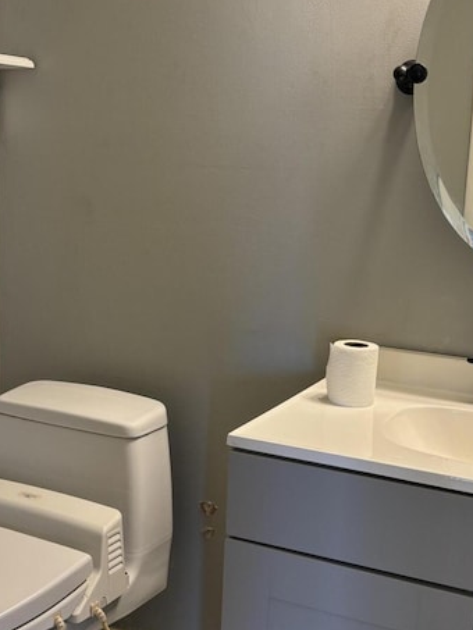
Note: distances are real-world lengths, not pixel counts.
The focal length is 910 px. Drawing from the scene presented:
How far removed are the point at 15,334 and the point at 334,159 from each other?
2.97ft

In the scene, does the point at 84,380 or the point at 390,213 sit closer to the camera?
the point at 390,213

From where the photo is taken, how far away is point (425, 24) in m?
1.63

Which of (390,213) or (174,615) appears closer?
(390,213)

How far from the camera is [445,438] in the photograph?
63.2 inches

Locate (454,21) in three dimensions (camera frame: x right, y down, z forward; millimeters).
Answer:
(392, -528, 1617)

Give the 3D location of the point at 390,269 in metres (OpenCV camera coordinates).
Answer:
(0.30, -0.09, 1.75)

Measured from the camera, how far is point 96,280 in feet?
6.76

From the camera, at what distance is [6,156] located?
2127 mm

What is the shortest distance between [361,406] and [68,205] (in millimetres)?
860

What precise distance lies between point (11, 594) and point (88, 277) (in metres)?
0.78

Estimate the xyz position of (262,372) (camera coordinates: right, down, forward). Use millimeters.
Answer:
(54, 119, 1907)

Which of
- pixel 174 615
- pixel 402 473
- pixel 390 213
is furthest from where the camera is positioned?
pixel 174 615

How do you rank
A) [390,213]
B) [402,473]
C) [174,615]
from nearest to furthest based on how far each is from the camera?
1. [402,473]
2. [390,213]
3. [174,615]

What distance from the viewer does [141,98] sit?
195 cm

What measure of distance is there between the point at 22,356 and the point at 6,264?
0.22m

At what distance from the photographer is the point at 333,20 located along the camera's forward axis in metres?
1.73

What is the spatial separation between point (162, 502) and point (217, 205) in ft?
2.07

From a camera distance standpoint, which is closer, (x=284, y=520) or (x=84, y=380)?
(x=284, y=520)

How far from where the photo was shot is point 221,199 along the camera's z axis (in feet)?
6.21

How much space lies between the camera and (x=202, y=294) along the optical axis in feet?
6.37

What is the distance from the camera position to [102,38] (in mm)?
1971

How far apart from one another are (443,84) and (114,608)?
1.19m
